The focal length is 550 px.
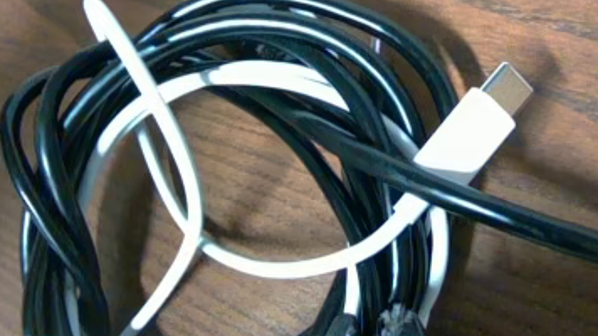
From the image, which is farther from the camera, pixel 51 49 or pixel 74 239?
pixel 51 49

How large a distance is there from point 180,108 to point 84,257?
0.143ft

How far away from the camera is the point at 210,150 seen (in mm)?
138

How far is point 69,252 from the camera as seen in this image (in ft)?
0.41

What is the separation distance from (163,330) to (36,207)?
3.9cm

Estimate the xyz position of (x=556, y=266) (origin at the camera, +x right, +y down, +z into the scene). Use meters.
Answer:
(0.047, 0.018, 0.095)

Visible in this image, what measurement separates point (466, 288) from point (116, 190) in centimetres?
9.3

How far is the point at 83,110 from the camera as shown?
5.09 inches

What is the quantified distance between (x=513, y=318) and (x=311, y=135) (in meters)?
0.05

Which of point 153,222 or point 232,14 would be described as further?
point 153,222

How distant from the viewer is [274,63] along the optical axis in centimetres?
11.8

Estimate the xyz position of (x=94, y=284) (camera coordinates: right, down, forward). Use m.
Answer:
(-0.045, 0.026, 0.129)

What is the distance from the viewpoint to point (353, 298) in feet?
0.33

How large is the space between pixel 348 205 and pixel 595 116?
51 millimetres

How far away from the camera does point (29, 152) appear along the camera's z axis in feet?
0.55

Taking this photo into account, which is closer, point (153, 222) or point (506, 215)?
point (506, 215)

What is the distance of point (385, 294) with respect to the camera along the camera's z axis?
0.333 feet

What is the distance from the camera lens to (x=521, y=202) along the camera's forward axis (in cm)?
10.0

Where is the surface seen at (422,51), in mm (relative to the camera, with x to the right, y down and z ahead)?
(25, -24, 108)

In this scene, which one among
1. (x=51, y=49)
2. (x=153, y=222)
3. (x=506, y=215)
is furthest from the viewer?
(x=51, y=49)

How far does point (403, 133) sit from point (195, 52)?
0.169 feet

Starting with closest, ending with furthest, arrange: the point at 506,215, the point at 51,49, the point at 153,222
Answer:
the point at 506,215 → the point at 153,222 → the point at 51,49

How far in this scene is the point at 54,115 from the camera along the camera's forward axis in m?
0.12
